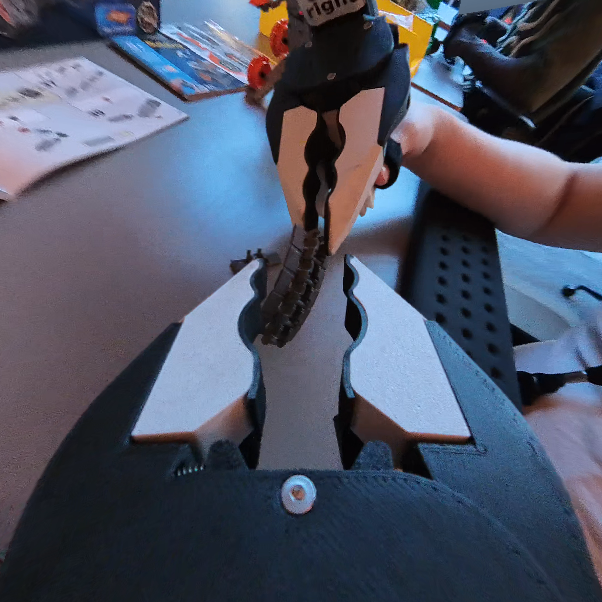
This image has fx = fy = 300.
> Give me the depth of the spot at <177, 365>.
3.2 inches
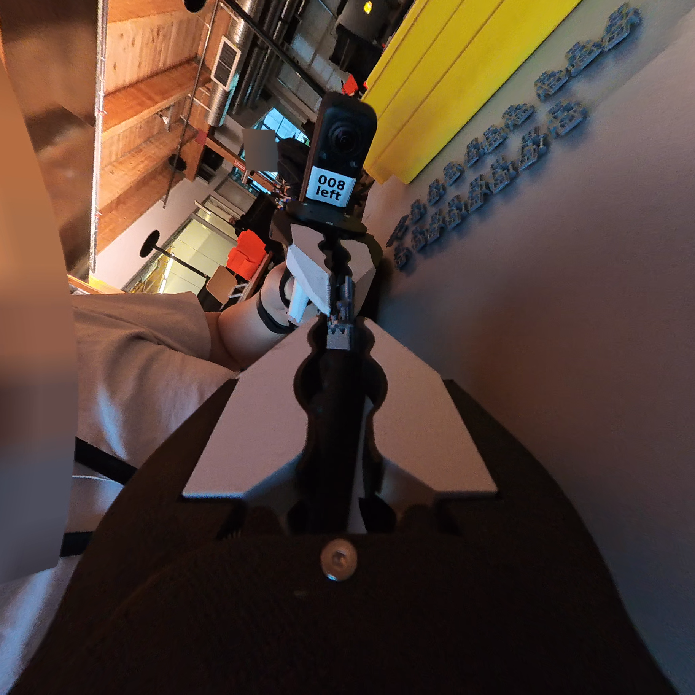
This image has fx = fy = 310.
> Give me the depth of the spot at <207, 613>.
1.7 inches
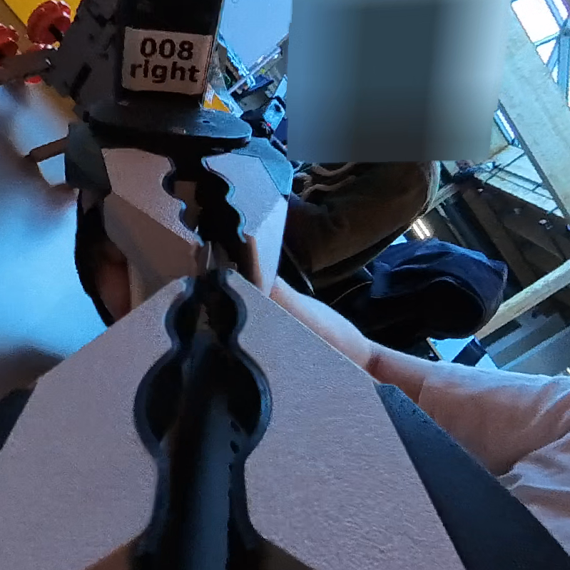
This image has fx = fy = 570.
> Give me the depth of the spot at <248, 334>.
4.3 inches
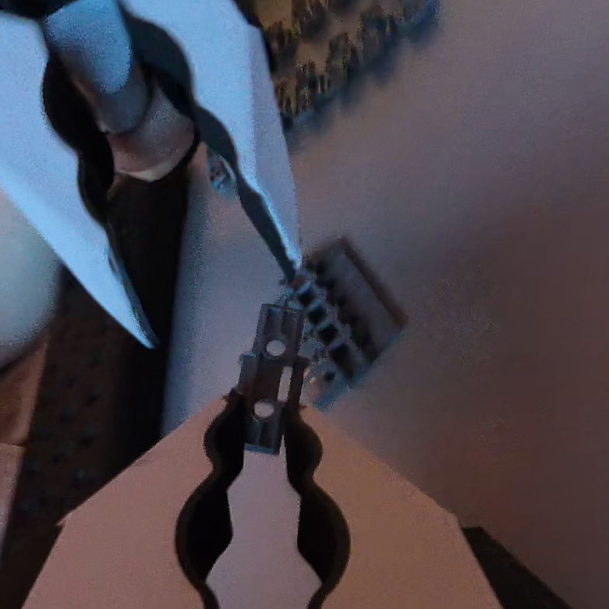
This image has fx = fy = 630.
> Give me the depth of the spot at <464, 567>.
3.2 inches
